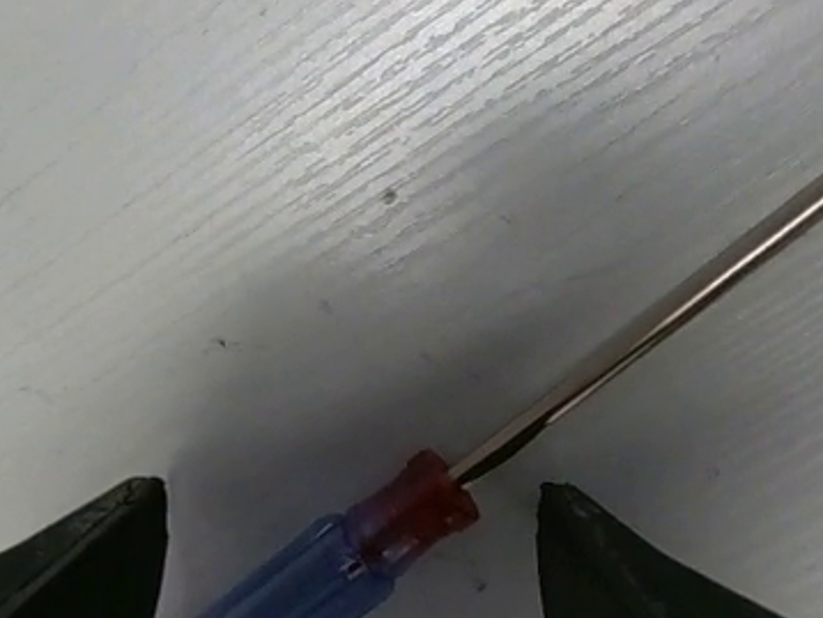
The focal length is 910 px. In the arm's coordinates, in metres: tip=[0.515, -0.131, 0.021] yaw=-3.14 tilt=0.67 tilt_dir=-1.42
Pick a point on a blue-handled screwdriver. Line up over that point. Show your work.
Blue-handled screwdriver: at (651, 329)
Going straight down, the gripper lands at: (349, 500)
Error right in the picture ≈ 0.047 m
Error up in the picture ≈ 0.029 m
Picture right, in the arm's axes = (cos(yaw), sin(yaw)) = (cos(-3.14), sin(-3.14)) = (-1.000, -0.002)
Picture up, in the arm's axes = (-sin(yaw), cos(yaw)) = (0.002, -1.000)
Move = error right × picture right + error up × picture up = 0.047 × (-1.000, -0.002) + 0.029 × (0.002, -1.000) = (-0.047, -0.029) m
Goal = tip + move = (0.515, -0.131) + (-0.047, -0.029) = (0.468, -0.160) m
Distance to move = √((-0.047)² + (-0.029)²) = 0.055 m
Lined up before the move (within 0.02 m)? 0.055 ≥ 0.02, so no
